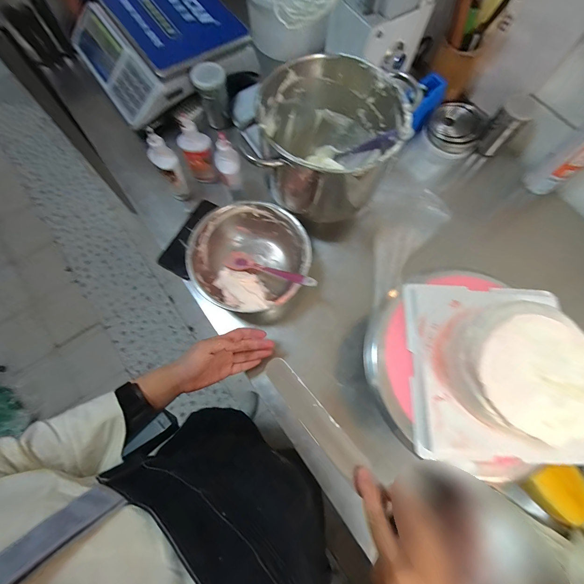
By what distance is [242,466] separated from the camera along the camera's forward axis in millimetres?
367

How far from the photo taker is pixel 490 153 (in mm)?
685

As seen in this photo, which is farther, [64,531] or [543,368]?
[543,368]

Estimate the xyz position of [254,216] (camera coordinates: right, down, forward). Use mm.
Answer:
(-72, -146, 558)

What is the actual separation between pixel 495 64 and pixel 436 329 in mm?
631

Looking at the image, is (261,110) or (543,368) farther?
(261,110)

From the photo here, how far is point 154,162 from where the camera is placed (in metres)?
0.55

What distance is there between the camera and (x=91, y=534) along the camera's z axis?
0.19m

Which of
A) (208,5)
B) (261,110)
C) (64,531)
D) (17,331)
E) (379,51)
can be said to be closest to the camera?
(64,531)

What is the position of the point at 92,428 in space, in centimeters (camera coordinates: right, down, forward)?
(-23.9, 16.4, 34.9)

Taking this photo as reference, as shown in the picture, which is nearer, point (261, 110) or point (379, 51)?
point (261, 110)

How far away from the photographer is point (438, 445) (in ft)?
1.20

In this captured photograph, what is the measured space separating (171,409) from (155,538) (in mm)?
1142

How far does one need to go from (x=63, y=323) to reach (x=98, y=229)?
473mm

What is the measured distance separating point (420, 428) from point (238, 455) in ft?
0.81

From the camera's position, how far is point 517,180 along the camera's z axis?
27.49 inches

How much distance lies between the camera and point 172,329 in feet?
4.40

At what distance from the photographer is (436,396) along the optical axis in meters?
0.38

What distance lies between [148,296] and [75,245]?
46.2 centimetres

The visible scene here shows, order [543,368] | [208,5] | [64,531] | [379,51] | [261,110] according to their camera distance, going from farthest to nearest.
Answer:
[208,5] → [379,51] → [261,110] → [543,368] → [64,531]

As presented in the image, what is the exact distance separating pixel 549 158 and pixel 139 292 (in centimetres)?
150.6

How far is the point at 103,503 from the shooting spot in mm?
200

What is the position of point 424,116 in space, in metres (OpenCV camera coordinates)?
(0.311, -0.412, 0.681)
